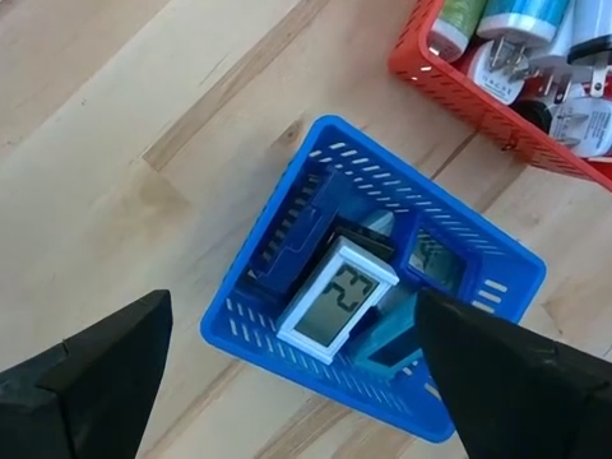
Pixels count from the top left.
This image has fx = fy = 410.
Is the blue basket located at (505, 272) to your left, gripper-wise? No
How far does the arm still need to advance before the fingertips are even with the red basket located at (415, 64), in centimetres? 12.8 centimetres along the approach axis.
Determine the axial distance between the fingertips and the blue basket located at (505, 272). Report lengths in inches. It's 4.5 inches.
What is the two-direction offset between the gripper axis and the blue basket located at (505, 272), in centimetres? It's 12.8 centimetres to the right and 4.3 centimetres down in the gripper's frame.
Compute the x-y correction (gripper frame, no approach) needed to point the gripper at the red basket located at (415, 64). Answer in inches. In the gripper frame, pointing the fingers straight at the red basket located at (415, 64) calls for a shift of 2.7 inches to the right and 2.6 inches up.
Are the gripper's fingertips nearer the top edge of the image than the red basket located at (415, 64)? No.
